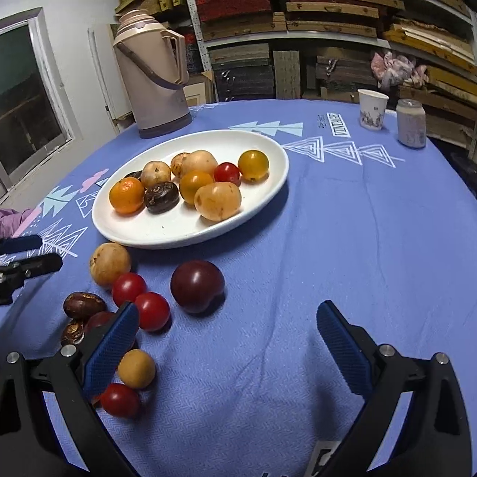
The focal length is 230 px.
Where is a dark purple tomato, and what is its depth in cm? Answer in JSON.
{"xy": [196, 280], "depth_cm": 15.3}
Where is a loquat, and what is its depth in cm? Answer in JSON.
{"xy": [109, 264], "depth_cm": 17.7}
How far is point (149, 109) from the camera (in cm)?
47.9
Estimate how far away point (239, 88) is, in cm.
122.1
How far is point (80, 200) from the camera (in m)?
0.360
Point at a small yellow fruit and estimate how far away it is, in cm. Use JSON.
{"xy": [136, 368], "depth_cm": 12.3}
